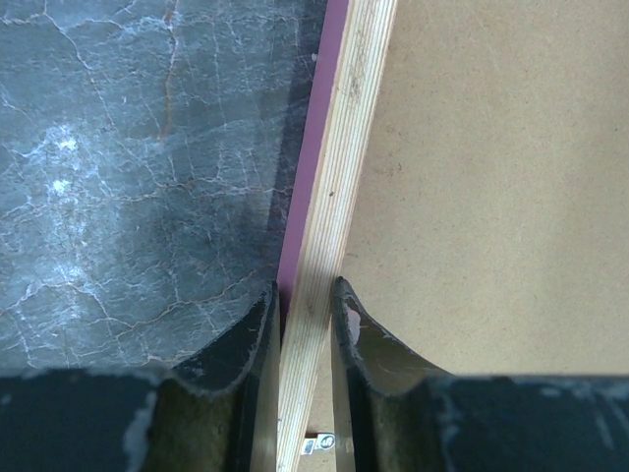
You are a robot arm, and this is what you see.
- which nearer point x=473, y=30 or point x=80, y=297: point x=80, y=297
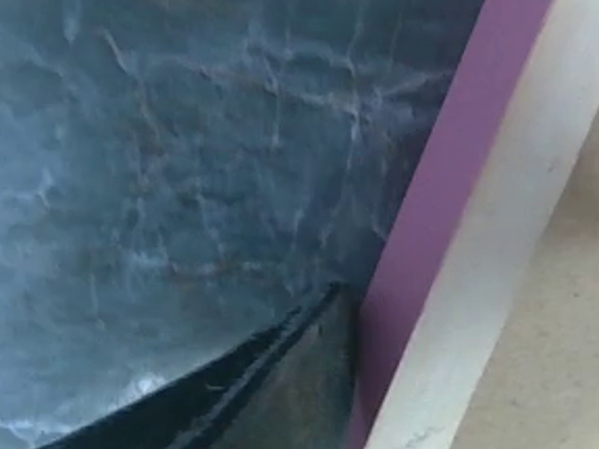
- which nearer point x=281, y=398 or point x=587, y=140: point x=281, y=398
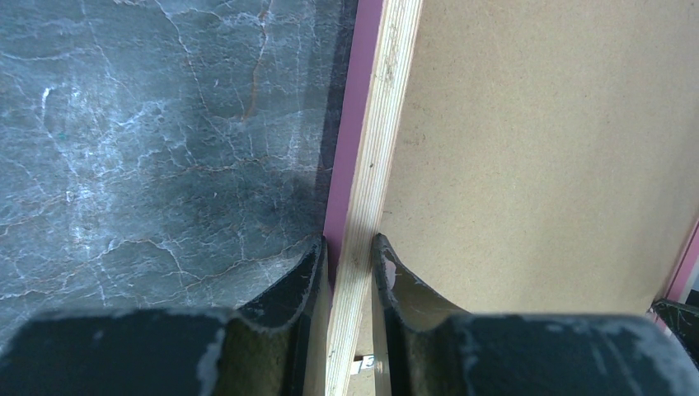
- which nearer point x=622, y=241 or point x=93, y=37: point x=93, y=37
